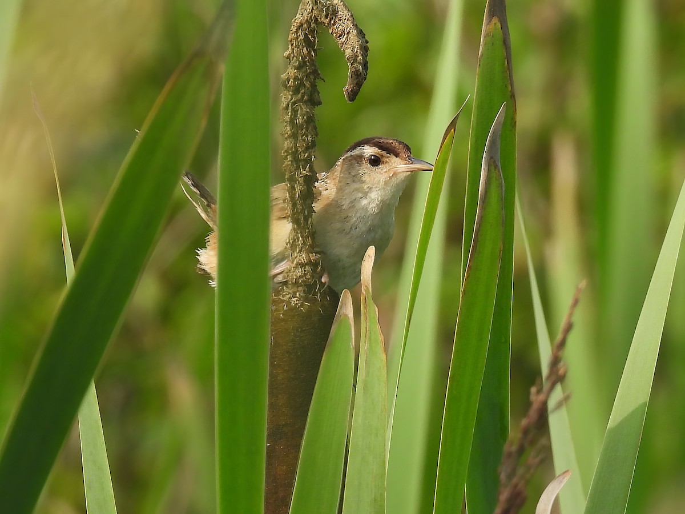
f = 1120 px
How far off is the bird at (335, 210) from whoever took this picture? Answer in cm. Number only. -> 35.9
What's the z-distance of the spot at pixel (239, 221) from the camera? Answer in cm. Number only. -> 20.1
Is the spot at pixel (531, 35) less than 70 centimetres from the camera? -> yes
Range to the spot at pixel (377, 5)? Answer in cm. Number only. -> 45.1
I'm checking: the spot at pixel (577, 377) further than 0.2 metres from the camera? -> yes
